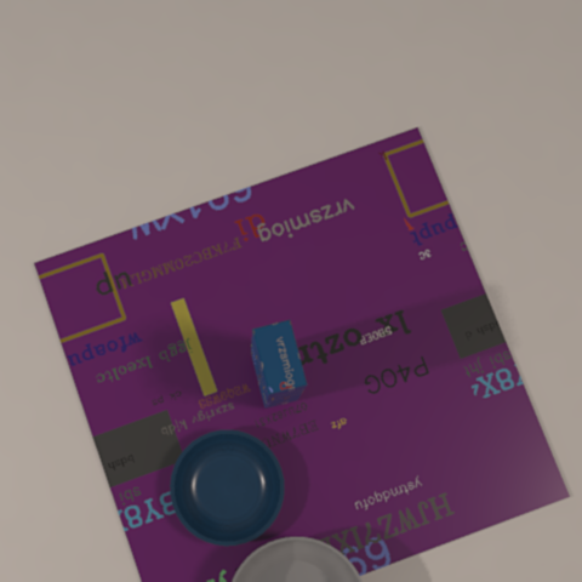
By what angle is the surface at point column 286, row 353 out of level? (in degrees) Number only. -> 0
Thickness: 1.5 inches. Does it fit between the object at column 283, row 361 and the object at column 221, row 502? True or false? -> false
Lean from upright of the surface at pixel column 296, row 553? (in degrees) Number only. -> 42
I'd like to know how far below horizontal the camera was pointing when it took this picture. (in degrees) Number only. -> 80
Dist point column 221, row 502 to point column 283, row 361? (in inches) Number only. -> 6.1
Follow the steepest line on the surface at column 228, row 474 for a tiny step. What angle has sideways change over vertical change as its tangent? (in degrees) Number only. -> 90
